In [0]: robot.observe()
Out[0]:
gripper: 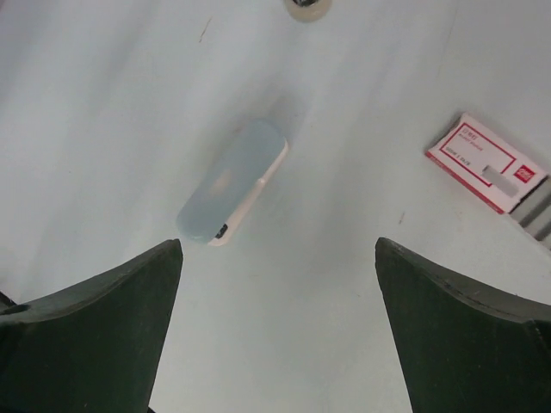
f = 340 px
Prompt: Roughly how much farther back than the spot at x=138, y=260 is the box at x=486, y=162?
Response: 11.9 cm

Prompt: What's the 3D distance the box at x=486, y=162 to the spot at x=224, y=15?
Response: 25.4 cm

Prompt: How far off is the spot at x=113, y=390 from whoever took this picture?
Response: 8.9 cm

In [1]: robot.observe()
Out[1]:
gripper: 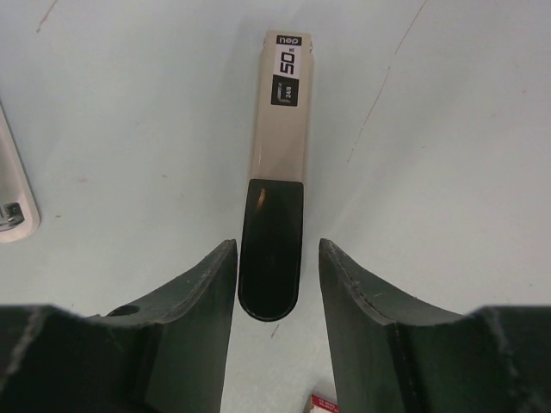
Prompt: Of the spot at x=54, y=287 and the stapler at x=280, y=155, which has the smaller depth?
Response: the stapler at x=280, y=155

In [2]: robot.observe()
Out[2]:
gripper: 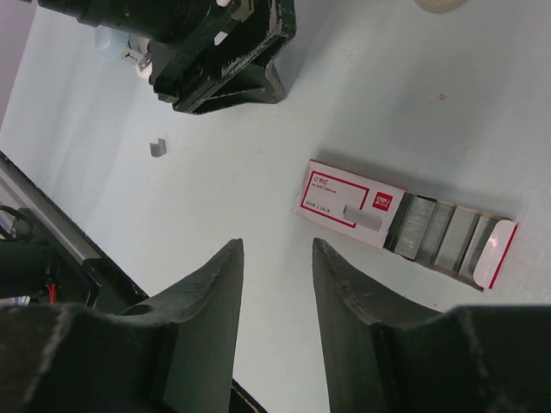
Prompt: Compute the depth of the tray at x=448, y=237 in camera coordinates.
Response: 18.5 cm

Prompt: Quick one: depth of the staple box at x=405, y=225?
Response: 19.5 cm

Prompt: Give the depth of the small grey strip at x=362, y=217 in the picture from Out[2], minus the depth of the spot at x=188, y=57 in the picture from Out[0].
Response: -10.4 cm

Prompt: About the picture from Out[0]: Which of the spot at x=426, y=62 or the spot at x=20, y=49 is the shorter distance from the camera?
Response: the spot at x=426, y=62

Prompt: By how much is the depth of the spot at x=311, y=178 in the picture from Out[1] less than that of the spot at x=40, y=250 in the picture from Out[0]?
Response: 11.9 cm

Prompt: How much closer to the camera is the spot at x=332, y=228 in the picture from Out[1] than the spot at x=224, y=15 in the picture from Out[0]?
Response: 10.0 cm

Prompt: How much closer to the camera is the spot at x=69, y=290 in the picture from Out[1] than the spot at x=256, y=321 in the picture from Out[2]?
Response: 4.2 cm

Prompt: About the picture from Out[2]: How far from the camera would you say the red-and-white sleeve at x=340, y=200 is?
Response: 21.4 cm

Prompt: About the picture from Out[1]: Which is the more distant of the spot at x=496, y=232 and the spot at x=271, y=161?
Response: the spot at x=496, y=232

